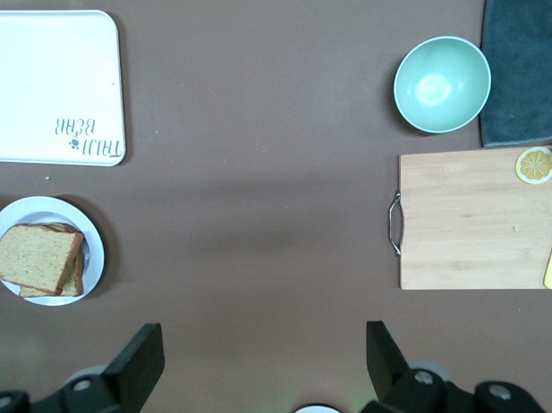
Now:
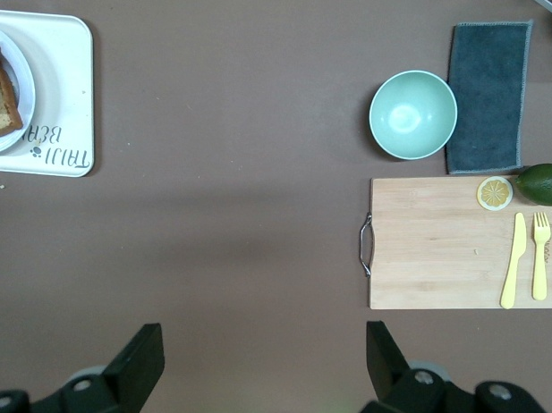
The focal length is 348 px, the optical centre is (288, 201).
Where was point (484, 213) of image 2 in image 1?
[524, 187]
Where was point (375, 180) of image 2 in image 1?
[403, 156]
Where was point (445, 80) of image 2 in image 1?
[477, 44]
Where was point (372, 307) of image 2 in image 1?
[403, 287]
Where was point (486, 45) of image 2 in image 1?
[525, 1]
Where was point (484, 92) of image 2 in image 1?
[523, 55]
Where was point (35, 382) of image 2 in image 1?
[87, 356]
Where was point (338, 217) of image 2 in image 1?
[365, 196]
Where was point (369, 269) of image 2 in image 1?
[399, 249]
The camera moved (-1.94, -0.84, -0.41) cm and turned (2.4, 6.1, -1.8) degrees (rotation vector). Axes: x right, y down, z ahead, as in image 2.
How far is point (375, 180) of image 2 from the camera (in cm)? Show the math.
In image 1: (403, 156)
Lens distortion: small
Corrected for the turn = (403, 156) rotated by (-2.4, -6.1, 1.8) degrees = (364, 175)
Shift in x = 364 − 375 = -11 px
Pixels from centre = 364 − 288 = 76 px
Depth = (focal length × move right − pixels from centre × move ahead) / shift = (348 × (-1.94) − 76 × (-0.41)) / (-11) = (-675.12 − (-31.16)) / (-11) = -643.96 / (-11) = 58.5 cm
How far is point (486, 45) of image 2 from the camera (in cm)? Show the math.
In image 1: (525, 1)
Lens distortion: small
Corrected for the turn = (525, 1) rotated by (-2.4, -6.1, 1.8) degrees = (475, 38)
Shift in x = 475 − 486 = -11 px
Pixels from centre = 475 − 288 = 187 px
Depth = (focal length × move right − pixels from centre × move ahead) / shift = (348 × (-1.94) − 187 × (-0.41)) / (-11) = (-675.12 − (-76.67)) / (-11) = -598.45 / (-11) = 54.4 cm
